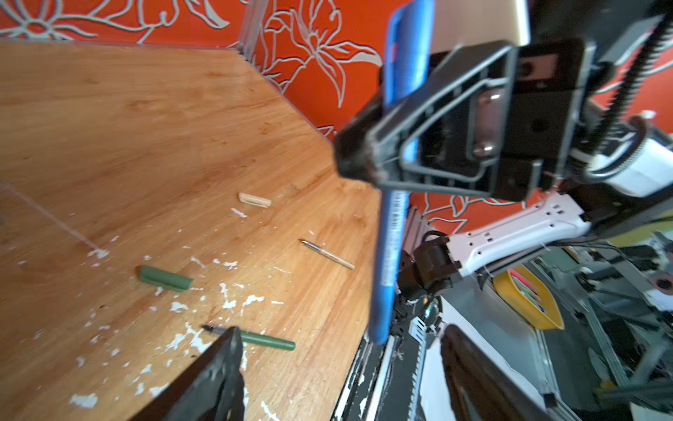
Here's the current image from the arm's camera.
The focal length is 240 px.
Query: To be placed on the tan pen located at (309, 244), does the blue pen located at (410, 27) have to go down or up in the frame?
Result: down
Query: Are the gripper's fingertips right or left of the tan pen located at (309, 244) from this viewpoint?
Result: right
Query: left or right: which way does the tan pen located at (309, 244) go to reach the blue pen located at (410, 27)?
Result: right
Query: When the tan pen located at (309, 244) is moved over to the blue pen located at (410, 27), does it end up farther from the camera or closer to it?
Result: closer
